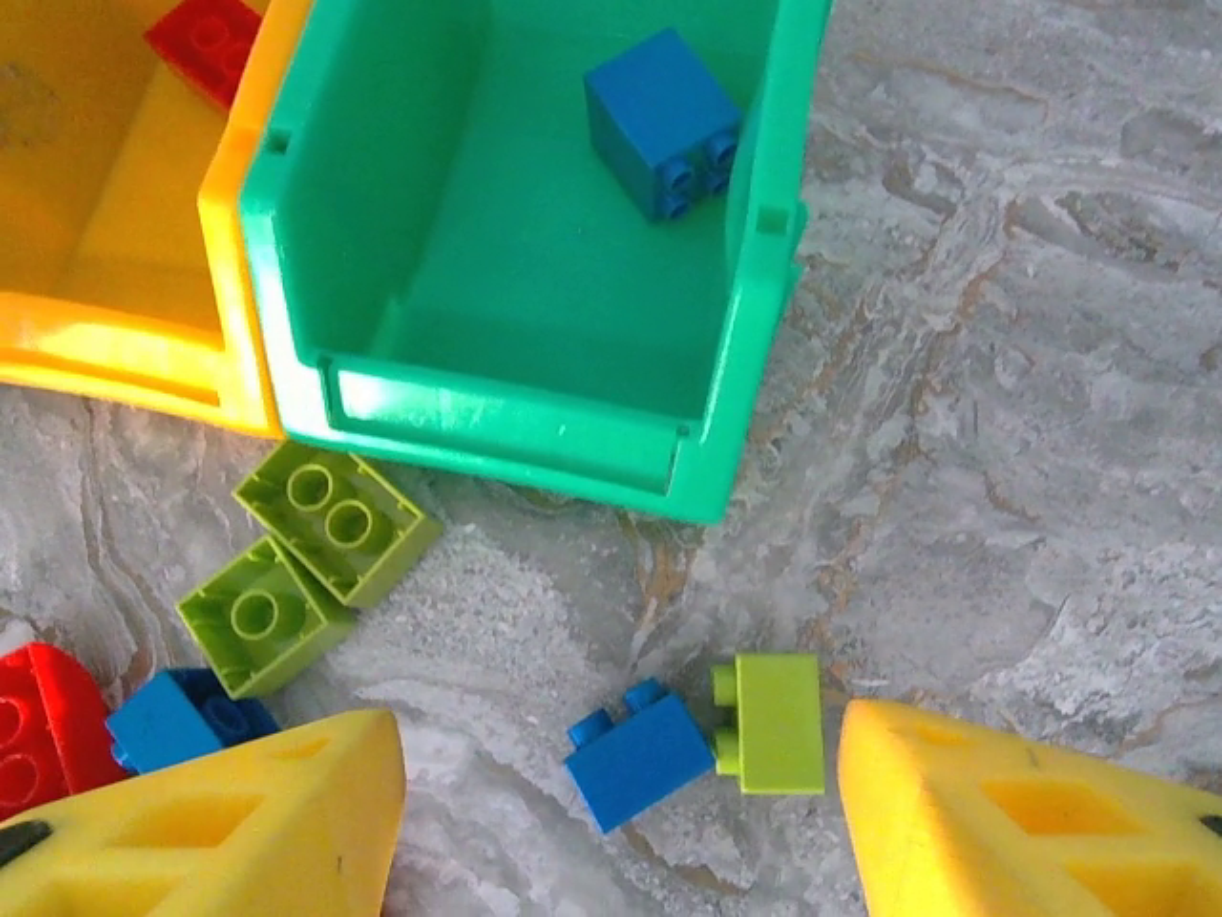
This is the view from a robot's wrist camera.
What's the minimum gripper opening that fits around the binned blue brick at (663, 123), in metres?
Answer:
about 0.04 m
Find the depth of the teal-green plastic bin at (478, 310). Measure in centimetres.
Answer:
about 24 cm
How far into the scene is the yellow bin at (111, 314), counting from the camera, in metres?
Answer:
about 0.20 m
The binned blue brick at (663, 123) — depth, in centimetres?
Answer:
about 22 cm
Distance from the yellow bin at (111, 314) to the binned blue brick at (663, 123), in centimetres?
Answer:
about 16 cm
